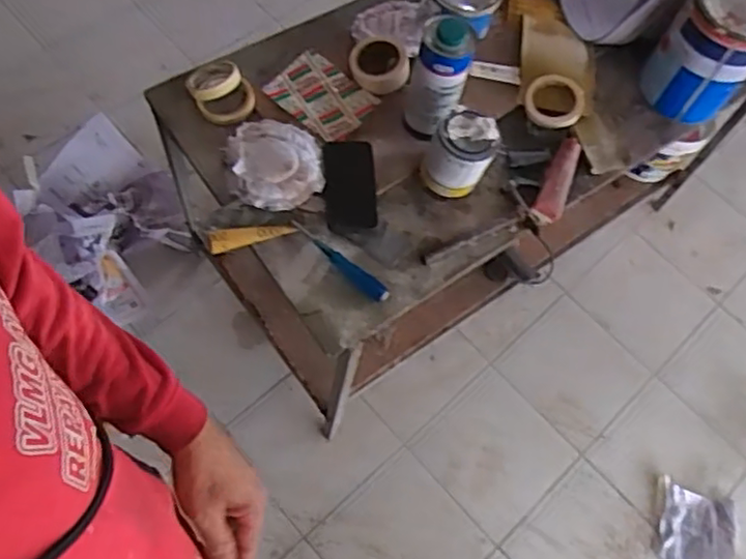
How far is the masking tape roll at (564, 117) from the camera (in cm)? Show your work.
Opposite edges: (523, 101), (585, 101)
Real size parallel to the image plane ≈ 11.2 cm
Apparent size = 585 - 523 = 62 px
Focal length ≈ 660 px
Depth = focal length * real size / apparent size = 660 * 11.2 / 62 = 119.2 cm
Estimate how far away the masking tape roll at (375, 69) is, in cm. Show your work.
Opposite edges: (348, 65), (410, 65)
Real size parallel to the image plane ≈ 11.0 cm
Apparent size = 410 - 348 = 62 px
Depth = focal length * real size / apparent size = 660 * 11.0 / 62 = 117.1 cm
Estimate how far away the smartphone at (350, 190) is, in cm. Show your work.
Opposite edges: (347, 140), (351, 231)
Real size parallel to the image plane ≈ 15.2 cm
Apparent size = sqrt((351 - 347)^2 + (231 - 140)^2) = 91 px
Depth = focal length * real size / apparent size = 660 * 15.2 / 91 = 110.2 cm
